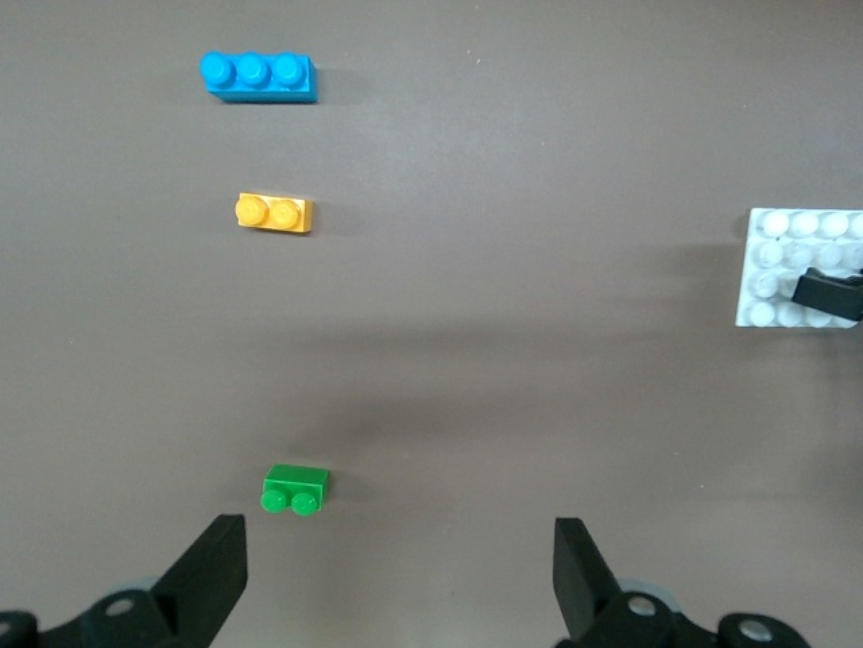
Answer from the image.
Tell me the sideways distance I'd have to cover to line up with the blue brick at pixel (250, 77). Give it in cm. left by 15.4 centimeters
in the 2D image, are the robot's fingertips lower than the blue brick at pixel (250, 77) yes
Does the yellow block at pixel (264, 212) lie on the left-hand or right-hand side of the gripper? left
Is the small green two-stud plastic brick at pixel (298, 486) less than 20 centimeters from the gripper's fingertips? no
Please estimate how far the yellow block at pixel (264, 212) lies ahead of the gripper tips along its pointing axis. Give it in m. roughly 0.336 meters
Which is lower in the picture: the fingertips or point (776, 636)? point (776, 636)
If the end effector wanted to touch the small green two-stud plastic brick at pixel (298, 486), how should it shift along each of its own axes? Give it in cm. left by 13.6 centimeters, down by 13.8 centimeters, forward by 37.8 centimeters
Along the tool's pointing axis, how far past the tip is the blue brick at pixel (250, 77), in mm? roughly 316 millimeters
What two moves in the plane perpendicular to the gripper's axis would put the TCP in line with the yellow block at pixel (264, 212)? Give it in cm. left by 15.0 centimeters, up by 14.3 centimeters
